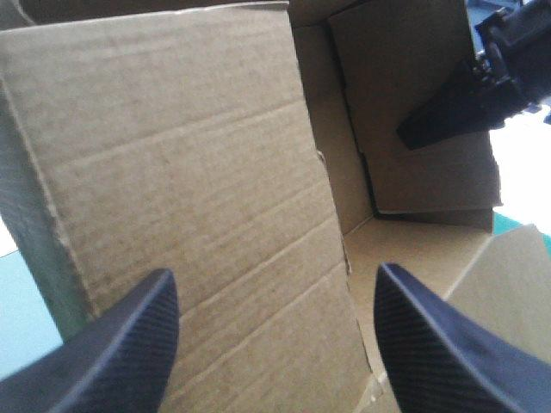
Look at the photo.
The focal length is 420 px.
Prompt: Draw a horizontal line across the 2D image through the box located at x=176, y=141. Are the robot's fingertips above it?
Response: No.

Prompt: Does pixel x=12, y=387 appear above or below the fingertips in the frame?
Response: Pixel x=12, y=387 appears below the fingertips in the frame.

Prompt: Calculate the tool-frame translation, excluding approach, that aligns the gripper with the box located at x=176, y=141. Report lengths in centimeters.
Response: The gripper should go 3.1 cm to the left and 3.8 cm up.

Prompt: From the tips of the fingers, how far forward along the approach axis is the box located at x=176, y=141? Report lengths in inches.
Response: That'd be 1.1 in.

